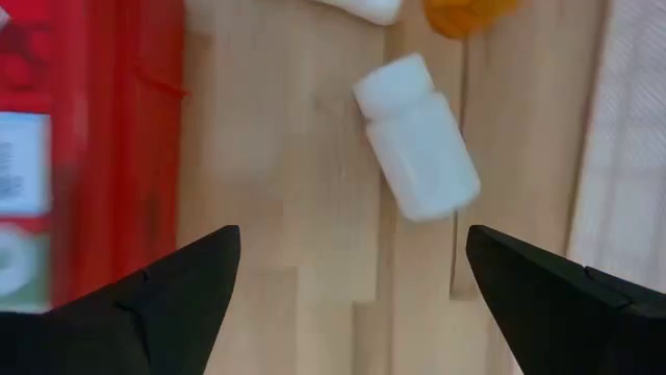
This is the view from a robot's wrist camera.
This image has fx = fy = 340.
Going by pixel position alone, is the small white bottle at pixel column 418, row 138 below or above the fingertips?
above
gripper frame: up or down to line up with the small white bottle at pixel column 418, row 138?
up
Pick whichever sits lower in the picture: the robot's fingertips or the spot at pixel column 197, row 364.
the spot at pixel column 197, row 364
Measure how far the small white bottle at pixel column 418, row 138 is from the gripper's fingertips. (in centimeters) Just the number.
6.8
